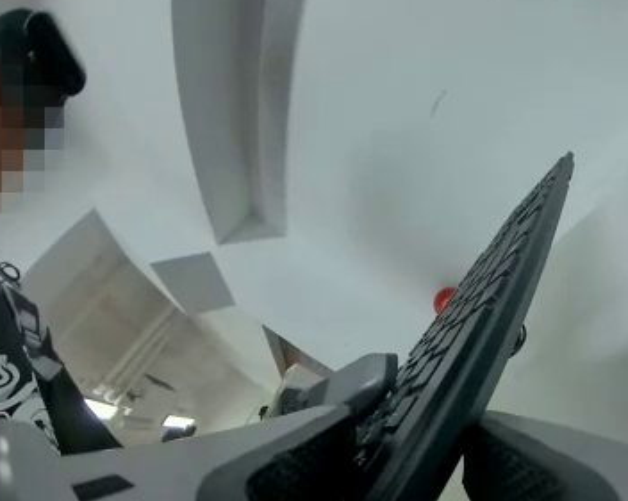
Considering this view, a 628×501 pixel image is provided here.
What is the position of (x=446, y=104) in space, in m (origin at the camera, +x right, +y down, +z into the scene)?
(0.148, -0.183, 0.280)

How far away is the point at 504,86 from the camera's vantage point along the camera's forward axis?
0.225 metres

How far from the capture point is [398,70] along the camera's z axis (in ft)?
0.976

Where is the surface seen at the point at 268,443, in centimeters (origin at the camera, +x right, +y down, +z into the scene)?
(-1.6, 5.4, 7.0)

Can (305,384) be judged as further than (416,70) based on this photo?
No

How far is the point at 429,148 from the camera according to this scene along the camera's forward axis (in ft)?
1.064

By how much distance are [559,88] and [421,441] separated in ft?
1.115

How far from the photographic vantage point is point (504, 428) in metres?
0.062

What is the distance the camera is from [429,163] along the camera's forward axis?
33.5 centimetres

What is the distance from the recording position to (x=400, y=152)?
1.163ft

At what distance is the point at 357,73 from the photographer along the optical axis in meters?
0.336

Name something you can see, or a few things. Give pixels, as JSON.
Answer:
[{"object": "keyboard", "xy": [502, 296]}]

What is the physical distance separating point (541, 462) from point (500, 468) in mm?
23

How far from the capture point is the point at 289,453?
0.067 metres

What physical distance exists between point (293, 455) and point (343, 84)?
41.4 centimetres

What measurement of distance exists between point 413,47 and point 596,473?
1.279ft
